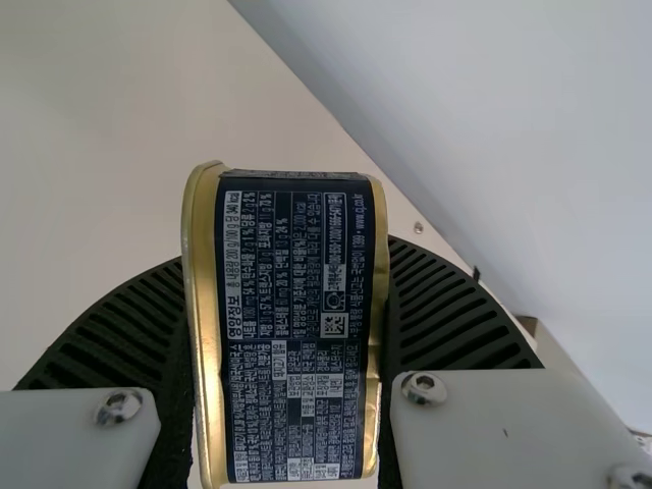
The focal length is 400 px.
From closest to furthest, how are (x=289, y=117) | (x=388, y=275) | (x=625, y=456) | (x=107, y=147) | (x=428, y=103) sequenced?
(x=625, y=456), (x=388, y=275), (x=107, y=147), (x=289, y=117), (x=428, y=103)

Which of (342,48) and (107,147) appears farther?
(342,48)

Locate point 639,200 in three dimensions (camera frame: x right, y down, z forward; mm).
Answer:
(315, -38, 396)

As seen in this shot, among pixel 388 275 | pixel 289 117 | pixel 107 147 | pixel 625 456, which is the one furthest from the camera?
pixel 289 117

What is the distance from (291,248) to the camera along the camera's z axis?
95 mm

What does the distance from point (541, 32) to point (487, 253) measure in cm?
36.7

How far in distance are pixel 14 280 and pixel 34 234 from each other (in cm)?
2.7

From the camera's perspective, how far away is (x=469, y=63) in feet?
1.125

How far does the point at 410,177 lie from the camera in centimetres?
51.8

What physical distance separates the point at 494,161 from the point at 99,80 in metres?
0.378

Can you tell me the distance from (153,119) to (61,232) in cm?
9.3

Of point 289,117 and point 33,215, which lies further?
point 289,117

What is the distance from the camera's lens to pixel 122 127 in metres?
0.255

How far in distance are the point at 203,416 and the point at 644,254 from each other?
0.539m

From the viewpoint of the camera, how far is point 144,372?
8.1 centimetres

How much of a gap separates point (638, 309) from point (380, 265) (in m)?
0.641

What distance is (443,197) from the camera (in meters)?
0.531

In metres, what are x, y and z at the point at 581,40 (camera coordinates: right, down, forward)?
(0.188, -0.146, 0.290)

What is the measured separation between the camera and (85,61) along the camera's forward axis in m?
0.239

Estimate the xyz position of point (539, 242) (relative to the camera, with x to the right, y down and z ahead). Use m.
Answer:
(0.285, 0.006, 0.527)

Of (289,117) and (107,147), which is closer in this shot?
(107,147)

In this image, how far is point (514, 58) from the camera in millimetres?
322

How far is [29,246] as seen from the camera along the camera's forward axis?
0.224 m
